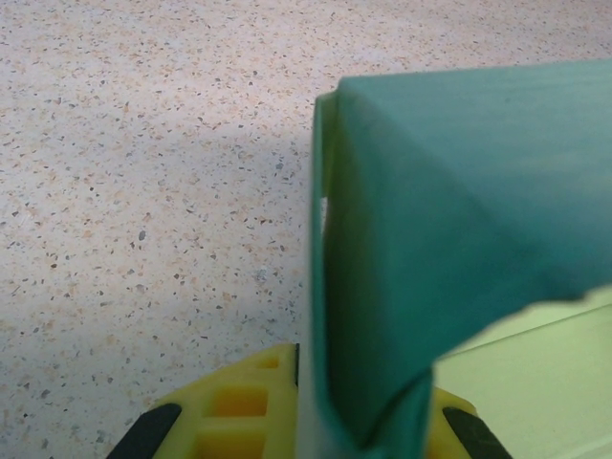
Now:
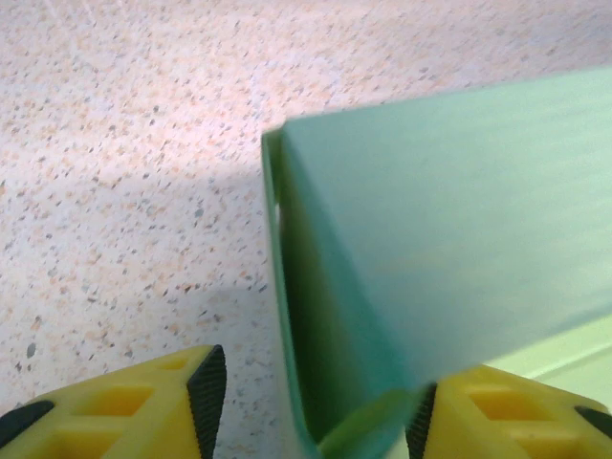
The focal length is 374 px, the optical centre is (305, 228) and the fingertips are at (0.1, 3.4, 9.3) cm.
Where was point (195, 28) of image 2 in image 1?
[297, 8]
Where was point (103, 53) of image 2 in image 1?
[216, 11]
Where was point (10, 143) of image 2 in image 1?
[135, 72]
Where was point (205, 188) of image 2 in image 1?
[287, 148]
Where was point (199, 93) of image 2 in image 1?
[293, 67]
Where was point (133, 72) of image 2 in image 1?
[240, 35]
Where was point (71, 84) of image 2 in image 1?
[187, 33]
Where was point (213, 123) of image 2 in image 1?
[300, 97]
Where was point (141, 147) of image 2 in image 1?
[239, 101]
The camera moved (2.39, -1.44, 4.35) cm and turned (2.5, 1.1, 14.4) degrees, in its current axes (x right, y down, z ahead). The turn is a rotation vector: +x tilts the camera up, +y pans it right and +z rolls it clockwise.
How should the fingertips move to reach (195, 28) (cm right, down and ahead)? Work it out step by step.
Match in image 1: (297, 8)
Lens distortion: small
Without the rotation = (297, 8) rotated by (-2.5, -1.1, -14.4) degrees = (239, 38)
Disparity in x = 239 - 195 = 44 px
Pixels from centre = 239 - 305 = -66 px
Depth = (focal length * move right - pixels from centre * move ahead) / disparity = (374 * 2.39 - (-66) * 4.35) / 44 = (893.86 - (-287.1)) / 44 = 1180.96 / 44 = 26.8 cm
Right of the camera ≈ -8.0 cm
Down from the camera ≈ -14.6 cm
From the fingertips = (right, down, depth) - fingertips = (-8.0, -14.6, 26.8) - (0.1, 3.4, 9.3) = (-8.1, -18.0, 17.5) cm
If I closed now, would that point be between the fingertips? no
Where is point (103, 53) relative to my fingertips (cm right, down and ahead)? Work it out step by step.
Match in image 1: (216, 11)
Lens distortion: small
Without the rotation = (216, 11) rotated by (-2.5, -1.1, -14.4) degrees = (162, 60)
Disparity in x = 162 - 103 = 59 px
Pixels from centre = 162 - 305 = -143 px
Depth = (focal length * move right - pixels from centre * move ahead) / disparity = (374 * 2.39 - (-143) * 4.35) / 59 = (893.86 - (-622.05)) / 59 = 1515.91 / 59 = 25.7 cm
Right of the camera ≈ -14.1 cm
Down from the camera ≈ -12.3 cm
From the fingertips = (right, down, depth) - fingertips = (-14.1, -12.3, 25.7) - (0.1, 3.4, 9.3) = (-14.2, -15.7, 16.4) cm
If I closed now, would that point be between the fingertips? no
